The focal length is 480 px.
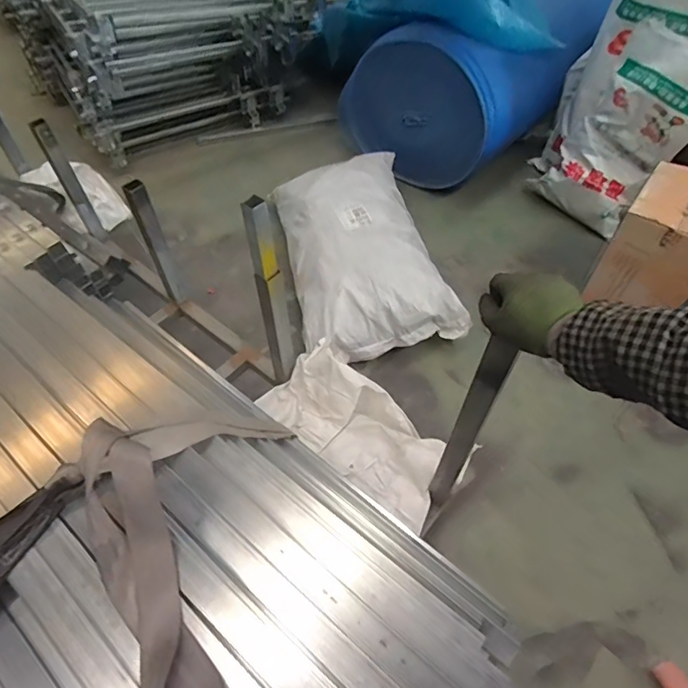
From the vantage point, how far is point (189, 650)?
533 millimetres

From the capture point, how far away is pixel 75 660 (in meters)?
0.531

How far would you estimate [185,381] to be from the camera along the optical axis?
41.55 inches

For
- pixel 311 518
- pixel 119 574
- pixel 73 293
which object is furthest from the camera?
pixel 73 293

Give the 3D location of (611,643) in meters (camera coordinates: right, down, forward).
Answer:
(0.605, 0.676, 1.075)

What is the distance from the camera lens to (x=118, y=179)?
6.850 ft

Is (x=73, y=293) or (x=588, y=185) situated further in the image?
(x=588, y=185)

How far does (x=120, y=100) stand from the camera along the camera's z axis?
1939mm

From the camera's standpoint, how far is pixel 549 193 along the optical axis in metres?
1.913

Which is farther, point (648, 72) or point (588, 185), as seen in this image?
point (588, 185)

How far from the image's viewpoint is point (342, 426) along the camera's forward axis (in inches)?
43.19

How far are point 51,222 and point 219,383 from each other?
0.837 m

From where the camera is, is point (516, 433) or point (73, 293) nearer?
point (73, 293)

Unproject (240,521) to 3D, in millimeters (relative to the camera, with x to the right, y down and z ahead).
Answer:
(-143, 245, 656)

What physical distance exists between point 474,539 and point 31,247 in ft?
4.304

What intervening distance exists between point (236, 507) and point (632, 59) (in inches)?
72.48

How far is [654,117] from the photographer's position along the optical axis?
1.556 metres

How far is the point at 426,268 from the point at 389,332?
229mm

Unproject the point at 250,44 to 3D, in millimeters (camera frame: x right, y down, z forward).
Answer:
(-400, -1283, 2041)

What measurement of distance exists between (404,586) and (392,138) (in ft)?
5.635

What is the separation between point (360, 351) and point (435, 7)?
3.917ft

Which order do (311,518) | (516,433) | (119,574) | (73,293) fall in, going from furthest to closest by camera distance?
(516,433)
(73,293)
(311,518)
(119,574)

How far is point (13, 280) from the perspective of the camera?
38.70 inches
